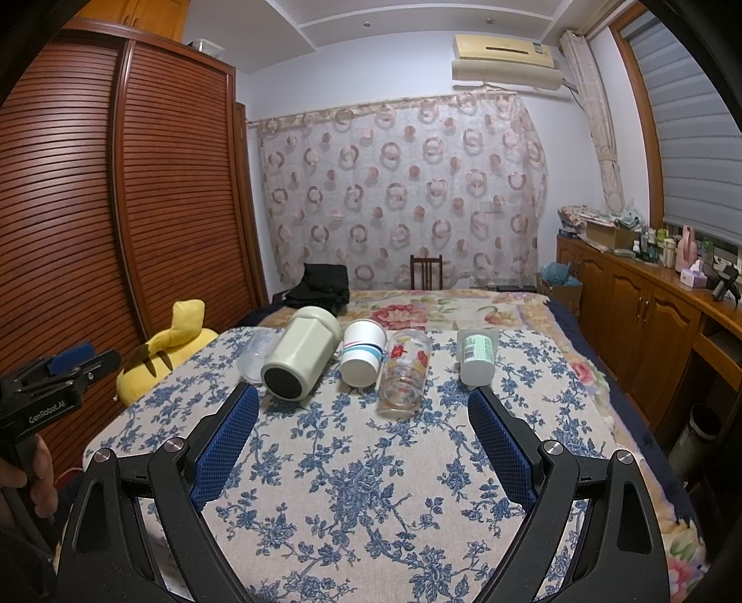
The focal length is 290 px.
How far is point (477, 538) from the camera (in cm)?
16.1
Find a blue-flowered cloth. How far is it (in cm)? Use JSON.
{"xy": [348, 499], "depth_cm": 21.9}
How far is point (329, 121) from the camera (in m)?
1.899
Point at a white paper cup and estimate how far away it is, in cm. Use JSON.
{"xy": [364, 340], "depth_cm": 39.4}
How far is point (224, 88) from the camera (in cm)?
101.9
